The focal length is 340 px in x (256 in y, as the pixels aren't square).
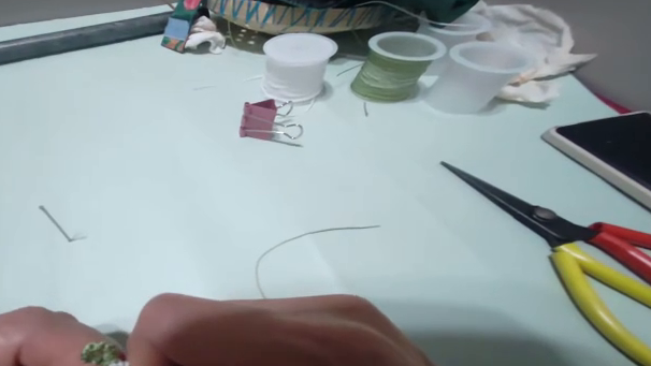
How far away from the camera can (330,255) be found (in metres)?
0.180

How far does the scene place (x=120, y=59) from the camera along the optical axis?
0.272 metres

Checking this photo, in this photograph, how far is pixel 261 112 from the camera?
0.704 feet

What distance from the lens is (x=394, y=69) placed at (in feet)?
0.885

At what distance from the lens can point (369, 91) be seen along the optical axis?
283 millimetres

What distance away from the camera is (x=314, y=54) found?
247 mm

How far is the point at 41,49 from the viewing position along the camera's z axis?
0.815 ft

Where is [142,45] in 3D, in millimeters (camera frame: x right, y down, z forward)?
(-167, -172, 290)

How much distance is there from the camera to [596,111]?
1.082ft

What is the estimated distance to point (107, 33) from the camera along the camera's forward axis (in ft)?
0.915
